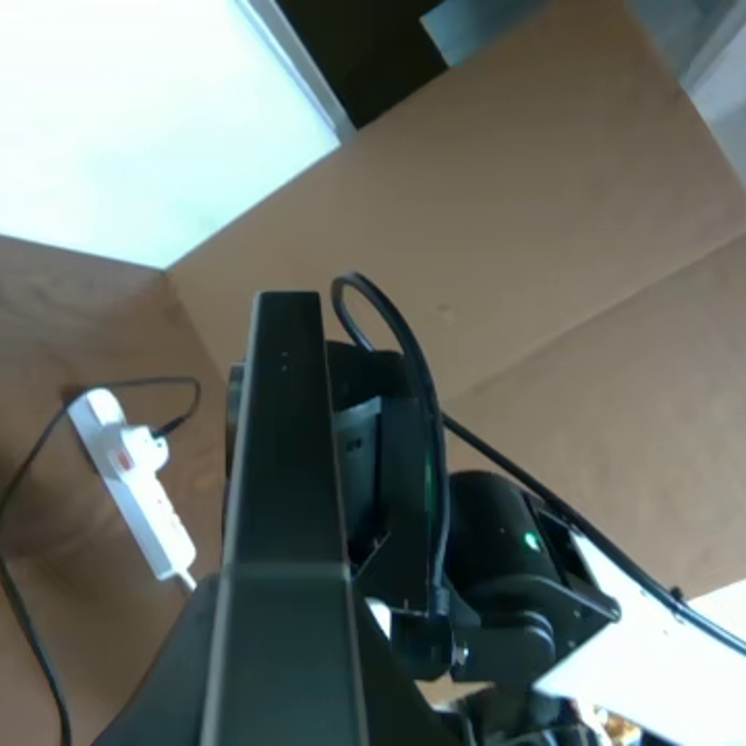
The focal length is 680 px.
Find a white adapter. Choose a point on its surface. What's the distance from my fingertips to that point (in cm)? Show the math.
Where the fingertips would meet: pixel (290, 612), depth ≈ 9.5 cm
White adapter: pixel (129, 454), depth ≈ 66.7 cm
Ahead = object depth − fingertip depth = 66.7 − 9.5 = 57.2 cm
Right of the fingertips ≈ -16.6 cm
Down from the fingertips ≈ 4.6 cm
Distance = √(ahead² + right² + down²) = √(57.2² + (-16.6)² + 4.6²) = 59.7 cm
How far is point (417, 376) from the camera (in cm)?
24.2
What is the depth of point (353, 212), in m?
1.029
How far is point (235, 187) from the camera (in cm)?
100.3
